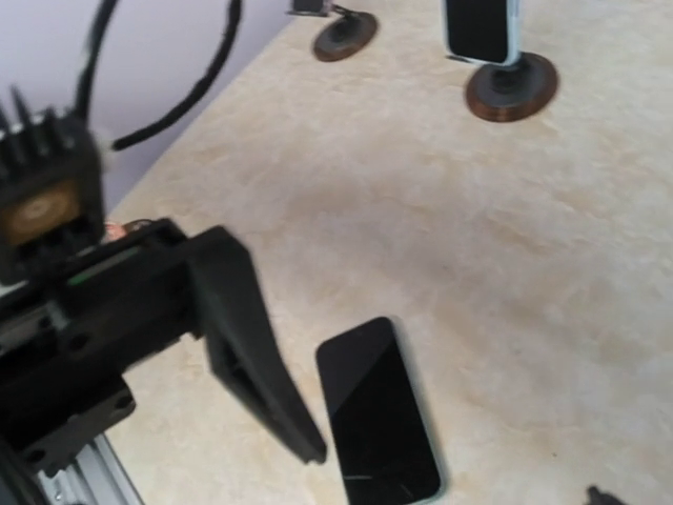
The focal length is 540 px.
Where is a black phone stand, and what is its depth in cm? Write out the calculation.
Pixel: (501, 94)
Opposite edges: (467, 103), (557, 74)
Apparent size = √((557 - 467)² + (103 - 74)²) = 95 px
Actual size ≈ 9.1 cm
Distance from the camera = focal length · actual size / apparent size = 540 · 9.1 / 95 = 51.7 cm
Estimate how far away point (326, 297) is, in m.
0.47
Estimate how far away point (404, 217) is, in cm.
47.5
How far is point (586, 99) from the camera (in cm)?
45.0
